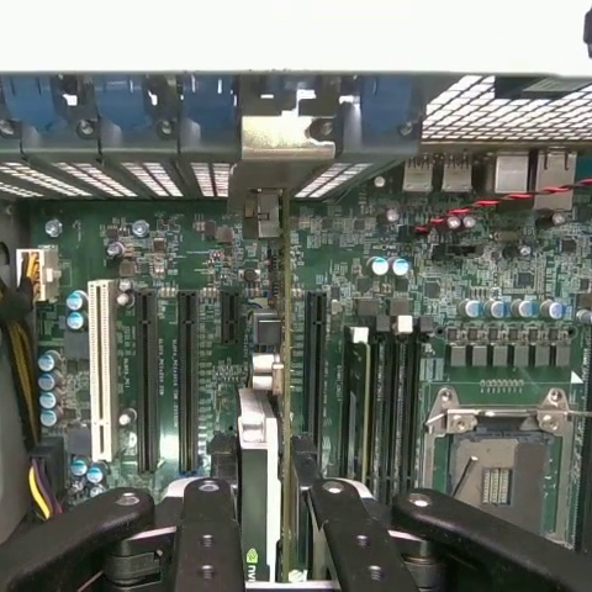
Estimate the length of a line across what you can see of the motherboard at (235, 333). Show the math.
True span: about 27.7 cm
Edge pixels: (37, 317), (590, 364)
Apparent span = sqrt((590 - 37)^2 + (364 - 317)^2) = 555 px
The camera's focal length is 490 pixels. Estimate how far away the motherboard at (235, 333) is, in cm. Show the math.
Distance = focal length * true span / apparent span = 490 * 27.7 / 555 = 24.5 cm
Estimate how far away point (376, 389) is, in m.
0.240
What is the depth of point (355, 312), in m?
0.238
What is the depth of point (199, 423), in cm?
24.2
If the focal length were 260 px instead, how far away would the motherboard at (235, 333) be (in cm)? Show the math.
Distance = focal length * true span / apparent span = 260 * 27.7 / 555 = 13.0 cm
